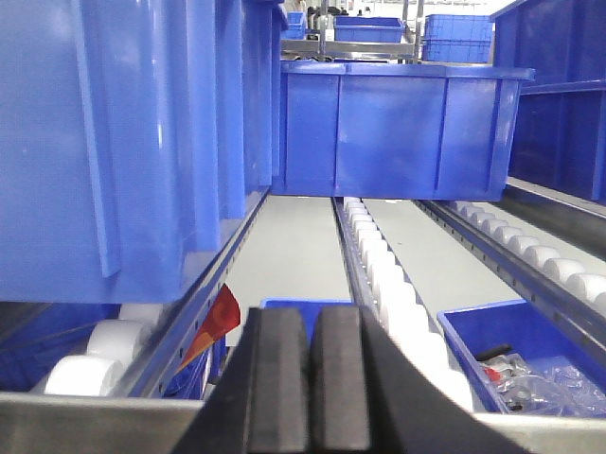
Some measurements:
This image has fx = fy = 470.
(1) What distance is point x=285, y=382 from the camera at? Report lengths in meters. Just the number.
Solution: 0.080
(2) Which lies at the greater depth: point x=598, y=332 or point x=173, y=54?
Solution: point x=598, y=332
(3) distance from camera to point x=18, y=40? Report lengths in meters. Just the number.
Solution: 0.180
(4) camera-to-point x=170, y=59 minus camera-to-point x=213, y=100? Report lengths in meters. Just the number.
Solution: -0.030
